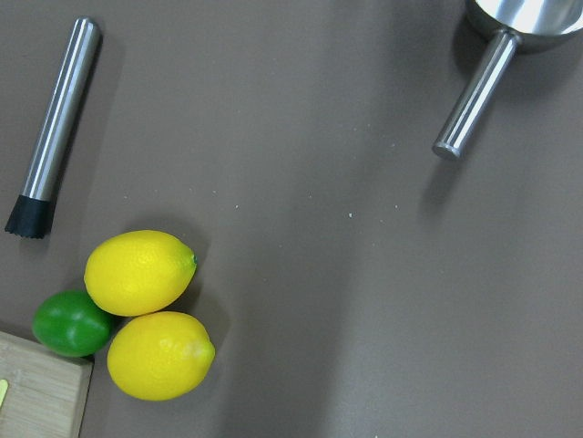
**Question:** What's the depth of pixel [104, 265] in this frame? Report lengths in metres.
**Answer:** It's about 0.320 m away.

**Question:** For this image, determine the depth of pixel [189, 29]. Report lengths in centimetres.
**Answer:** Its depth is about 38.3 cm.

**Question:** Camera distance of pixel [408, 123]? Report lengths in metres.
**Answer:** It's about 0.341 m away.

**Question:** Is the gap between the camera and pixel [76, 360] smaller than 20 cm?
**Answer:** No

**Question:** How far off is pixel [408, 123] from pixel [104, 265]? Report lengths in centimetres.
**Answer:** Just about 26.3 cm.

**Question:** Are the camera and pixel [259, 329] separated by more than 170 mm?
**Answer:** Yes

